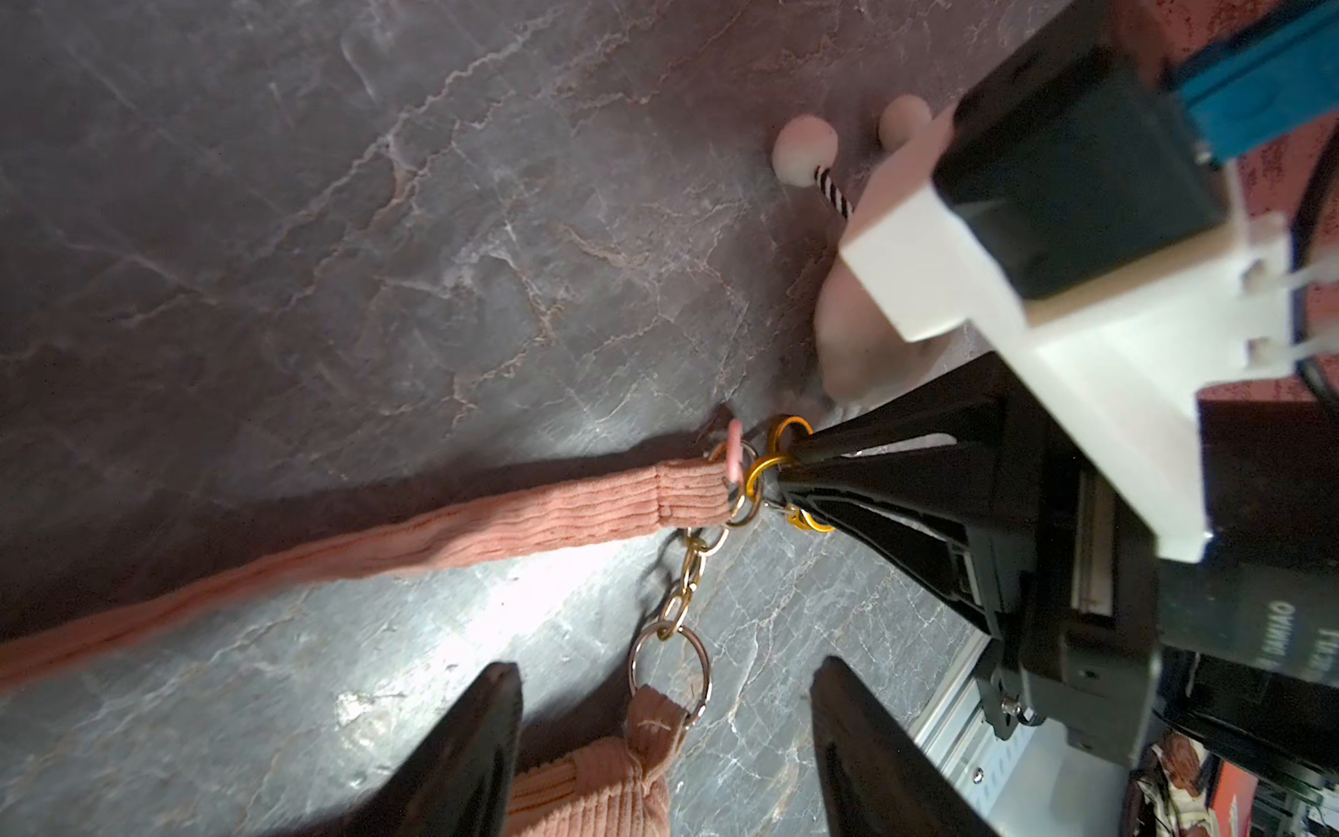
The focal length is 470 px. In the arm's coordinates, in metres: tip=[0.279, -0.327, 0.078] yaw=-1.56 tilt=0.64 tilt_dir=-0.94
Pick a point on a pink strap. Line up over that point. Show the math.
Pink strap: at (616, 507)
Going straight down, the gripper lands at: (557, 562)
Error right in the picture ~ 0.017 m
Error up in the picture ~ 0.017 m
Picture right, in the arm's axes = (cos(yaw), sin(yaw)) = (cos(-1.56), sin(-1.56)) = (0.011, -1.000)
Picture up, in the arm's axes = (-sin(yaw), cos(yaw)) = (1.000, 0.011)
Move = error right * picture right + error up * picture up = 0.017 * (0.011, -1.000) + 0.017 * (1.000, 0.011) = (0.017, -0.017) m
New position = tip + move = (0.279, -0.327) + (0.017, -0.017) = (0.296, -0.344) m
Length of the move = sqrt(0.017**2 + (-0.017)**2) = 0.024 m
Already lined up (within 0.02 m)? 0.024 >= 0.02, so no
